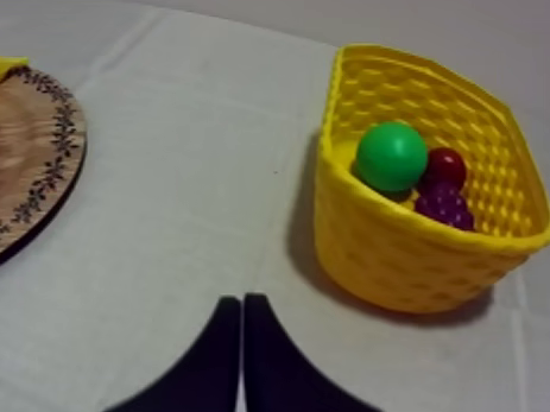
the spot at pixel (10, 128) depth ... 38 cm.
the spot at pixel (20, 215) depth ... 30 cm.
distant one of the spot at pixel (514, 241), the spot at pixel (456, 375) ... The spot at pixel (456, 375).
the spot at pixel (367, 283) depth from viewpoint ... 30 cm.
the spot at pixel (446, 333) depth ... 32 cm.
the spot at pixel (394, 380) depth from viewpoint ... 29 cm.
